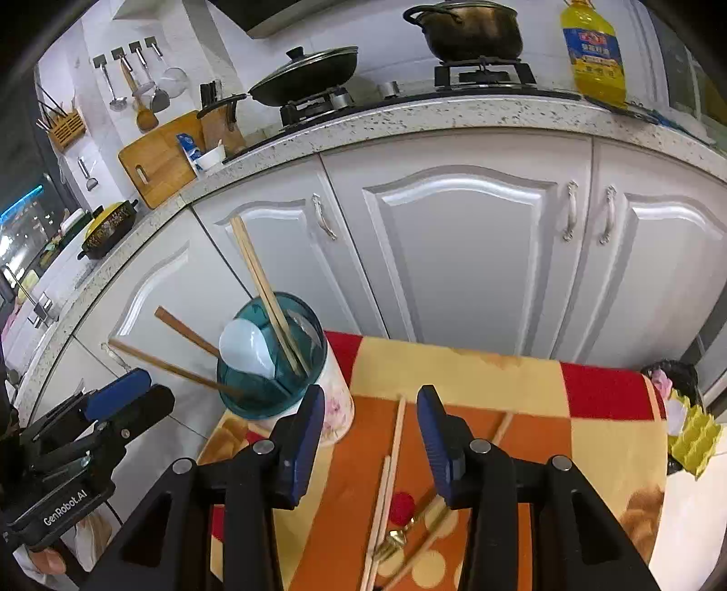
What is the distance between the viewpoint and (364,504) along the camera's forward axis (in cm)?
24.1

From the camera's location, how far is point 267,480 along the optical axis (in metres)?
0.068

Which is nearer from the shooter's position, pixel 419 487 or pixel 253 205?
pixel 419 487

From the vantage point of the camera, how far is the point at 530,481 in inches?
2.49

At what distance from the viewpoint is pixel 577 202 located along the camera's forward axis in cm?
31.0

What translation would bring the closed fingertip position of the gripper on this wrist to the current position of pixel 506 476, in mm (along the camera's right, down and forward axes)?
(37, 5, -68)

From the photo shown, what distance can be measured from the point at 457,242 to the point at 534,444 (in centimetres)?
35.9

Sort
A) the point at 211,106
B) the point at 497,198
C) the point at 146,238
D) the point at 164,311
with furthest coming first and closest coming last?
the point at 211,106 > the point at 146,238 > the point at 497,198 > the point at 164,311

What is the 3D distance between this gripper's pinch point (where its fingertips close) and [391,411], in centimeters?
19.1

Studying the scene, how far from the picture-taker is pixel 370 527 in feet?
0.730

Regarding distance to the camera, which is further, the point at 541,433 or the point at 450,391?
the point at 450,391

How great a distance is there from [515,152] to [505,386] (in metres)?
0.318

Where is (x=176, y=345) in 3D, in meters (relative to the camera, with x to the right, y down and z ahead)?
(-0.516, 0.061, 0.634)

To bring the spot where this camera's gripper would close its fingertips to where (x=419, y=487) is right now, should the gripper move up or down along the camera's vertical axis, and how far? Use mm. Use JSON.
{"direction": "down", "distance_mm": 125}

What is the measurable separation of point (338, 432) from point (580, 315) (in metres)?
0.534

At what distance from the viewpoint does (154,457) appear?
1.806ft

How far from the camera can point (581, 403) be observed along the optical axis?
23.1cm

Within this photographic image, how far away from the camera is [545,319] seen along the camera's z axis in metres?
0.518

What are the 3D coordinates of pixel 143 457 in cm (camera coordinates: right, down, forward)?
(-61.1, 37.0, 51.8)

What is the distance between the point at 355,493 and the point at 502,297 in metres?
0.456

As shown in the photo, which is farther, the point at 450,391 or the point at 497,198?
the point at 497,198

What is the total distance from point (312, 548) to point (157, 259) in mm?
703

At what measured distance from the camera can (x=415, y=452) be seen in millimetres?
265

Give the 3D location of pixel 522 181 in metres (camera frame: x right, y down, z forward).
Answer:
(0.234, -0.212, 0.334)

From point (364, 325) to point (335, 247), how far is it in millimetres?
266

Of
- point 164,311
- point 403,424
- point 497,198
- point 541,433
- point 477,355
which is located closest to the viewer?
point 164,311

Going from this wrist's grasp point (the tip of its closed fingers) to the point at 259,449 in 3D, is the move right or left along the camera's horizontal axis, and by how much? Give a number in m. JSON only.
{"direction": "left", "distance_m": 0.034}
